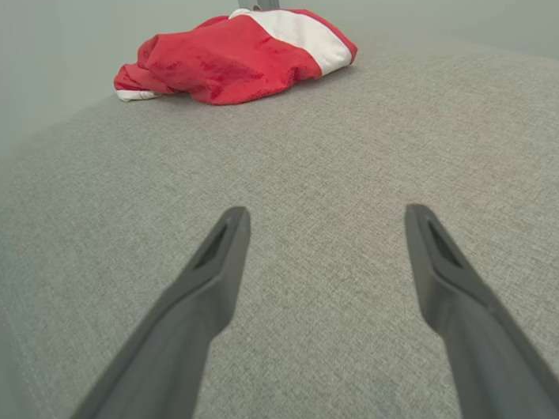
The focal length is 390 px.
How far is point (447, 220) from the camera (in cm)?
21.4
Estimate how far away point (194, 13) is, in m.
0.84
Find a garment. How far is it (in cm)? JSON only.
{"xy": [247, 54], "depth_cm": 36.3}
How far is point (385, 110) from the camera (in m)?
0.31
